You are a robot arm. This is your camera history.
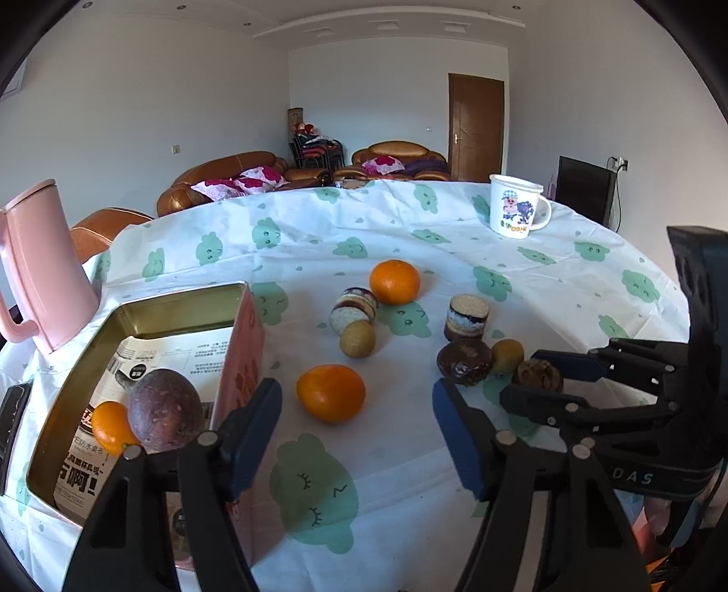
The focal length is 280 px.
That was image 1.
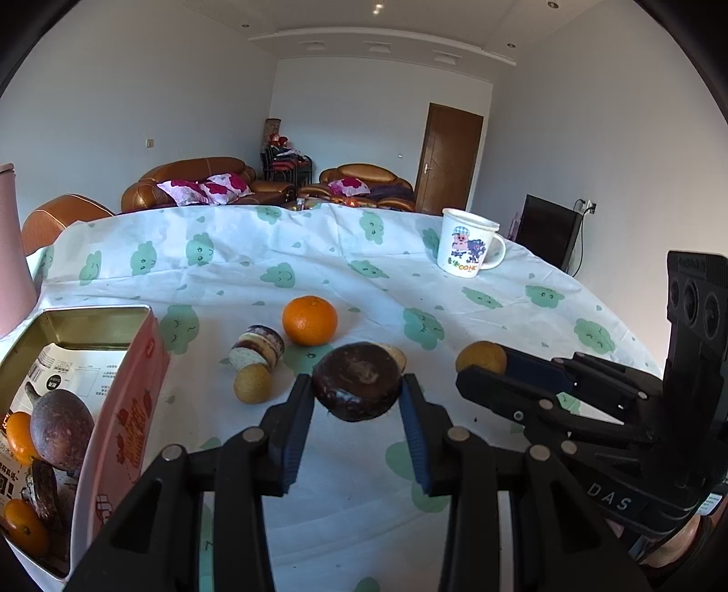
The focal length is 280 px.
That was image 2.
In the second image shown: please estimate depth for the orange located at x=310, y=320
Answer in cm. 22.1 centimetres
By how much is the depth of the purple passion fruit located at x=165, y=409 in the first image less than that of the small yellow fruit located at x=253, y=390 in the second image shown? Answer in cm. 4.9 centimetres
